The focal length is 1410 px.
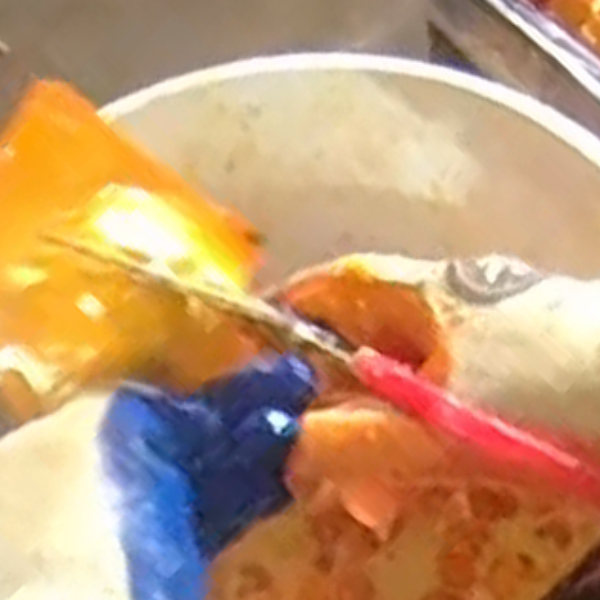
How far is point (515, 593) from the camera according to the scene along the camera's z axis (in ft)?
2.170

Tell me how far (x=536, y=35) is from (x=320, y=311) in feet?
1.141

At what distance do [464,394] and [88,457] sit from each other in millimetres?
98

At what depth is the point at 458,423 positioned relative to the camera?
365 mm

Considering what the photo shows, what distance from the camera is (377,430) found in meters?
0.370

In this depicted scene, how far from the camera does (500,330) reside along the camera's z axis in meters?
0.376

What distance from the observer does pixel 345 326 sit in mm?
400

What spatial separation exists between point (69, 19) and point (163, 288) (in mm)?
719

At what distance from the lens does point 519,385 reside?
0.365 meters

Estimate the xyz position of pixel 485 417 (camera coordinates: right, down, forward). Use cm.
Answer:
(4.8, 3.0, 36.3)

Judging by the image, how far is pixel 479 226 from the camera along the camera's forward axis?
0.618m

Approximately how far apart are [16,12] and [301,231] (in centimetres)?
48.8

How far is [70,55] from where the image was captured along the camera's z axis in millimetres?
1033

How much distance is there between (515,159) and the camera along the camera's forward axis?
56.2 centimetres

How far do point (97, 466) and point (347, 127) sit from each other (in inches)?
11.01

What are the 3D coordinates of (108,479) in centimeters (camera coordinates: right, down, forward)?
(-4.4, 4.2, 33.7)

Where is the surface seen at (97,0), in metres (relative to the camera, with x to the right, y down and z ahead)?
(-0.148, -0.221, 1.059)

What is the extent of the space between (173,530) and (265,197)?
30.0 cm
